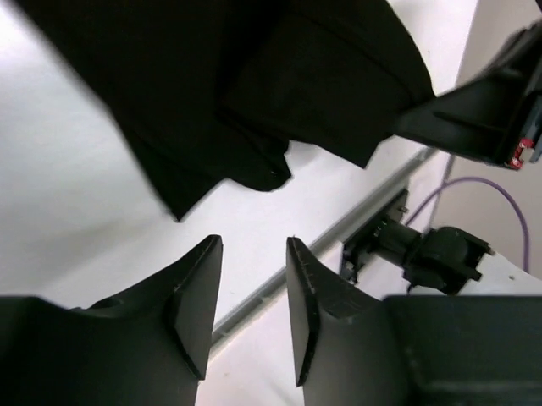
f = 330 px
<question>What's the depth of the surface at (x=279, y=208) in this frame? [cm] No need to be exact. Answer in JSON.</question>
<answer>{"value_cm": 32}</answer>
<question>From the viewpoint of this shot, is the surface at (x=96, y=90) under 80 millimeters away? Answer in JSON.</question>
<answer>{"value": false}</answer>
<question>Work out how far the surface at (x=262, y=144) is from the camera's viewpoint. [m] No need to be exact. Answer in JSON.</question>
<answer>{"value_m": 0.24}</answer>
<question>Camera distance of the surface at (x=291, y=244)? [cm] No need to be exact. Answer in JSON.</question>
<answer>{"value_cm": 13}</answer>
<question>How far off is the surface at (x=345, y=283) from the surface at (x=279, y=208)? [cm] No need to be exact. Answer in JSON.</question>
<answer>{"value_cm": 23}</answer>
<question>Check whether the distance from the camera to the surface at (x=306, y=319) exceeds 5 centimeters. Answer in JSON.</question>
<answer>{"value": true}</answer>
